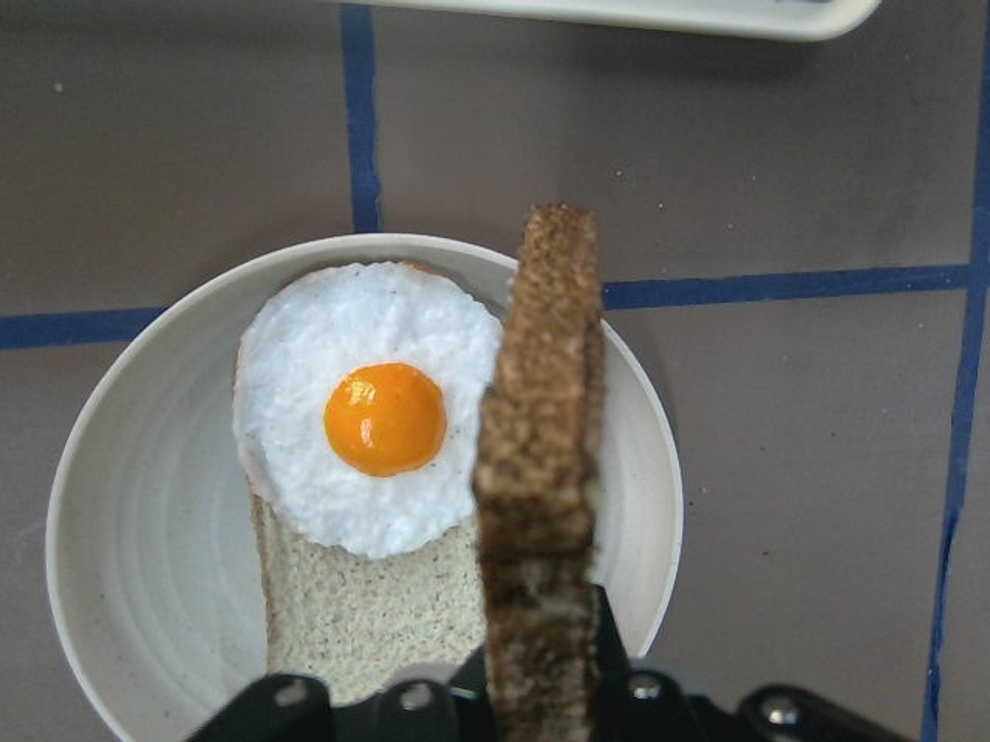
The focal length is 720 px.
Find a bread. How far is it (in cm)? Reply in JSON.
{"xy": [542, 405], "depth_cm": 9.5}
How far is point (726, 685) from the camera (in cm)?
30.1
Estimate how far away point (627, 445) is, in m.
0.252
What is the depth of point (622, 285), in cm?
25.9
